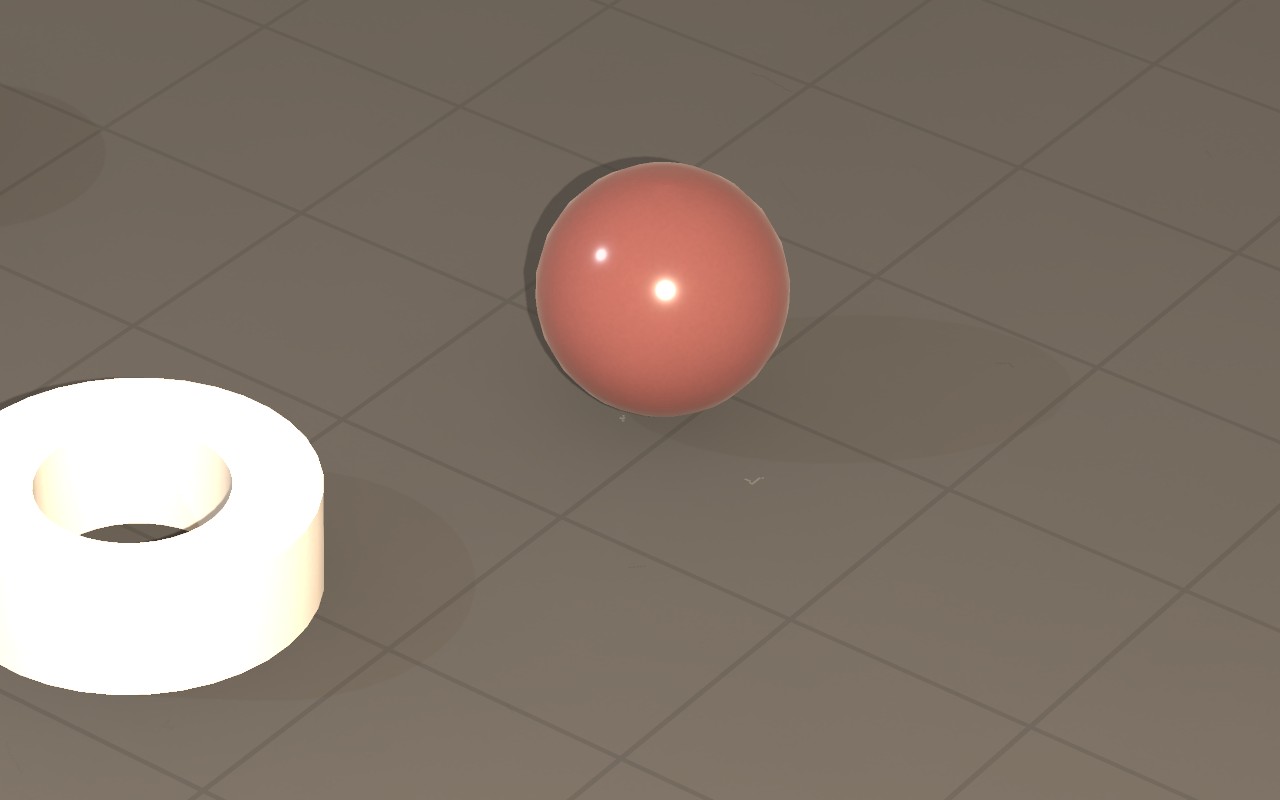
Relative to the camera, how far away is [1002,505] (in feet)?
3.172

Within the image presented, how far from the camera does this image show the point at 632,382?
966 millimetres

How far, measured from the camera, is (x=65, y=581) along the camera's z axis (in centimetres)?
91.1

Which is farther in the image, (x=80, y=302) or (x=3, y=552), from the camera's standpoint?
(x=80, y=302)

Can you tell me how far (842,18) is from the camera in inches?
43.18

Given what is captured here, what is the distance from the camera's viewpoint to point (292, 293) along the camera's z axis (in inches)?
39.95

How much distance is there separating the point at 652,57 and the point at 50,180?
0.386 feet

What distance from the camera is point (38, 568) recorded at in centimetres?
91.4

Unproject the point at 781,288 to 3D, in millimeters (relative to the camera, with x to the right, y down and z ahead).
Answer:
(24, -19, 971)

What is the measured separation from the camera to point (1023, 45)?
1.090 m

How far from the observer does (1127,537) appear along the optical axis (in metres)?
0.960

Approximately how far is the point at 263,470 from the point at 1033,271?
0.161 metres

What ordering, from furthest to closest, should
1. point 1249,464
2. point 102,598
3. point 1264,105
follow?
point 1264,105, point 1249,464, point 102,598

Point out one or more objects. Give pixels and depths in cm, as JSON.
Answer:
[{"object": "ball", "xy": [662, 289], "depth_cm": 95.8}]

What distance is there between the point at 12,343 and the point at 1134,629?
0.203 m

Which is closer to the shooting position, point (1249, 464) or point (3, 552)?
point (3, 552)

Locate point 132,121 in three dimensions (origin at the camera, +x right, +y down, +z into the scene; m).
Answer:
(-0.092, -0.051, 1.060)

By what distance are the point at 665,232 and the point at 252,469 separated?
0.263ft
